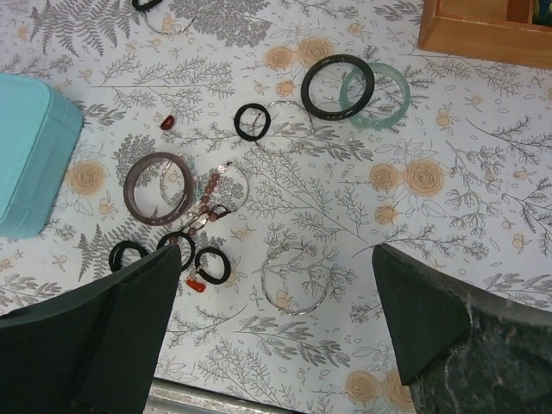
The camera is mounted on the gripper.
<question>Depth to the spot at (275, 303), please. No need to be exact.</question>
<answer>The depth is 33 cm.</answer>
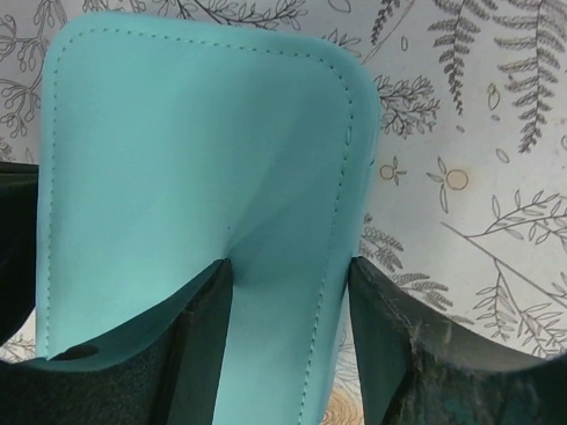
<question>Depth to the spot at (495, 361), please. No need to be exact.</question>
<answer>The depth is 6 cm.</answer>
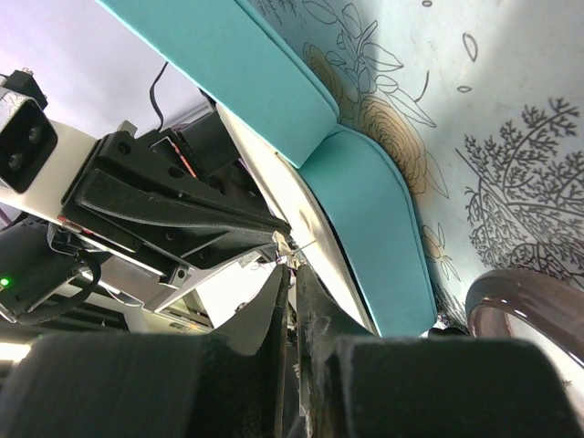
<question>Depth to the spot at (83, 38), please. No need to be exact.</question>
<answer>The depth is 55 cm.</answer>
